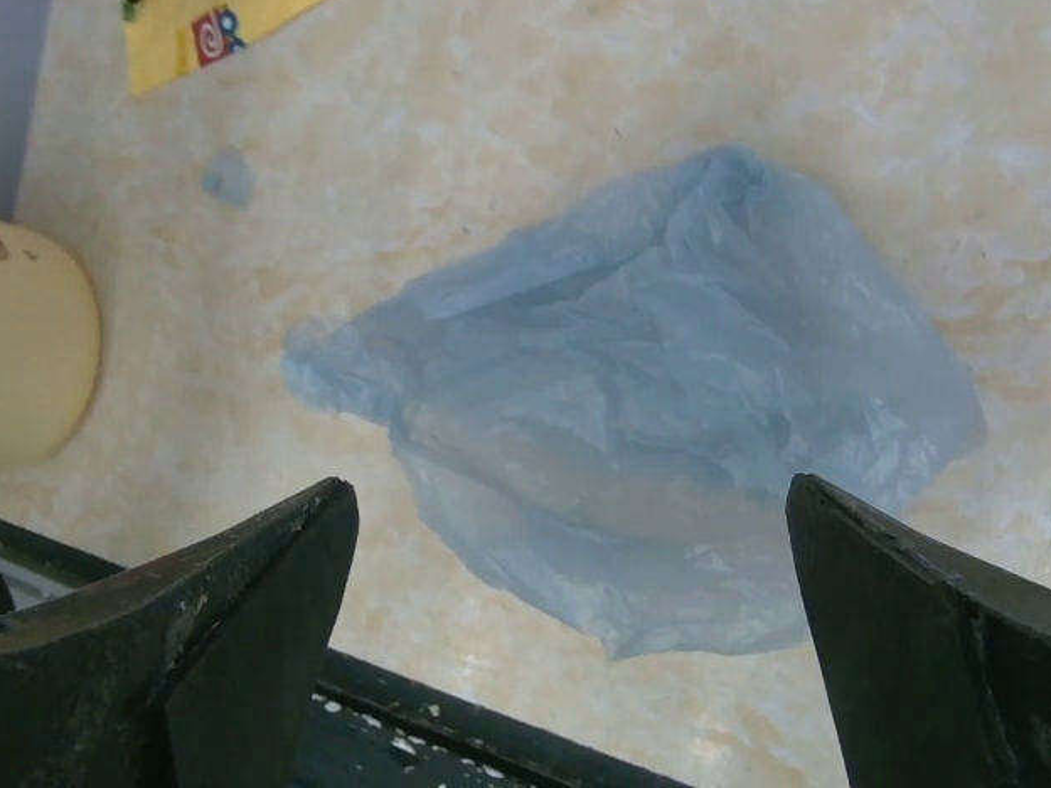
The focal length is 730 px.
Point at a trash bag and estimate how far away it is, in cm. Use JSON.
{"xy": [681, 351], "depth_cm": 33.6}
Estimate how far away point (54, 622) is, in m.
0.076
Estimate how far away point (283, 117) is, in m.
0.542
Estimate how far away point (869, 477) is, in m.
0.301
